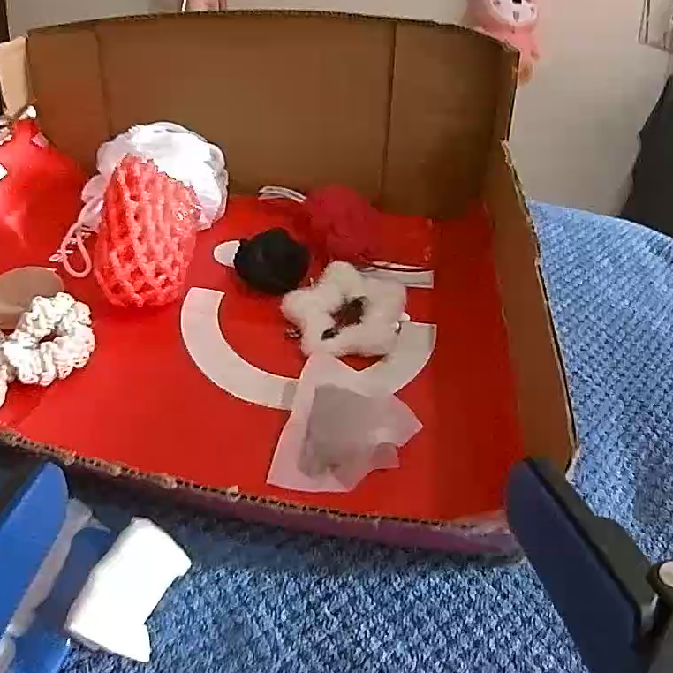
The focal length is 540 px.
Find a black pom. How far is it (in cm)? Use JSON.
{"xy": [270, 261], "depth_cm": 29.4}
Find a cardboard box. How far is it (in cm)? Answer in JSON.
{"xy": [393, 109], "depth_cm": 33.4}
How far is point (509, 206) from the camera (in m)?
0.266
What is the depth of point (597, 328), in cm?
28.6
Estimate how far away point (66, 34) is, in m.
0.347
